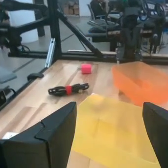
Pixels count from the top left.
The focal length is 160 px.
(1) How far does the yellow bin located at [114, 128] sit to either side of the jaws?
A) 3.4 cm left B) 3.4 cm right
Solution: B
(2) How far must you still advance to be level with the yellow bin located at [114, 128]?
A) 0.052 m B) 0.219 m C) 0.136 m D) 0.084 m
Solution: B
